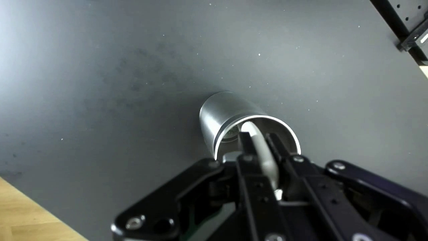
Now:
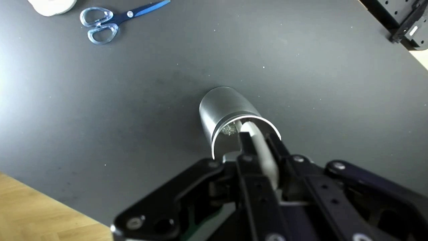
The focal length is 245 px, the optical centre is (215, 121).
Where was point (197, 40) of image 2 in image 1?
[189, 11]
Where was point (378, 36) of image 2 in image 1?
[386, 41]
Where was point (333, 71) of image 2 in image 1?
[334, 71]
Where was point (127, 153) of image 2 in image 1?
[91, 129]
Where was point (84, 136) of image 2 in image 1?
[43, 100]
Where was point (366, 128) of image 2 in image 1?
[363, 142]
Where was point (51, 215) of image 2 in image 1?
[7, 205]
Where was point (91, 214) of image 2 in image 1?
[36, 197]
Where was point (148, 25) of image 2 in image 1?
out of view
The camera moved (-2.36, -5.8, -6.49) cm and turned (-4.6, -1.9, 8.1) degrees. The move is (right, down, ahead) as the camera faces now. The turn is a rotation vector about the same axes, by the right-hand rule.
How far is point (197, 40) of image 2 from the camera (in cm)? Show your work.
Same point in image 1: (189, 11)
Lens distortion: small
With the camera's turn undone = (189, 11) rotated by (4.6, 1.9, -8.1) degrees = (179, -9)
Disparity in y = -9 - 40 = -49 px
Pixels from centre = -9 - 121 = -130 px
Depth = (focal length · move down - pixels from centre · move ahead) / disparity = (245 · (-5.8) - (-130) · (-6.49)) / (-49) = (-1421 - 843.7) / (-49) = -2264.7 / (-49) = 46.2 cm
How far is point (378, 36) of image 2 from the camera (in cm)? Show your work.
Same point in image 1: (386, 41)
Lens distortion: small
With the camera's turn undone = (386, 41) rotated by (4.6, 1.9, -8.1) degrees = (389, -9)
Disparity in y = -9 - 36 = -45 px
Pixels from centre = -9 - 121 = -130 px
Depth = (focal length · move down - pixels from centre · move ahead) / disparity = (245 · (-5.8) - (-130) · (-6.49)) / (-45) = (-1421 - 843.7) / (-45) = -2264.7 / (-45) = 50.3 cm
